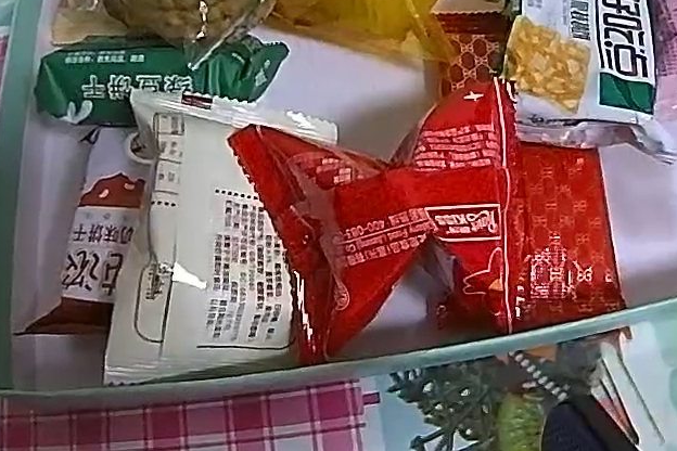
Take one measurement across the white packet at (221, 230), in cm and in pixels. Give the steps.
True size ≈ 8.0 cm
Opposite edges: (206, 371), (236, 103)
Size in the image = √((236 − 206)² + (371 − 103)²) = 270 px
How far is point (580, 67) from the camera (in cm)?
18.6
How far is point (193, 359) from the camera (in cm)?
18.1
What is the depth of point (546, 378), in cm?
18.7
